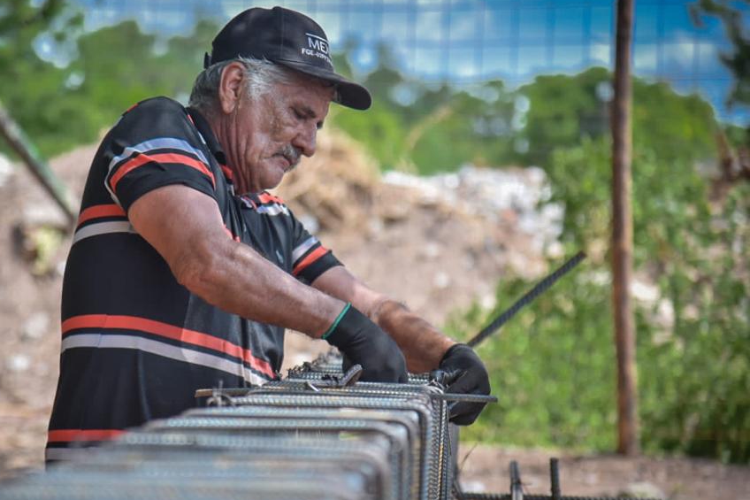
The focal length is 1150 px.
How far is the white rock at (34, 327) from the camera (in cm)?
1010.2
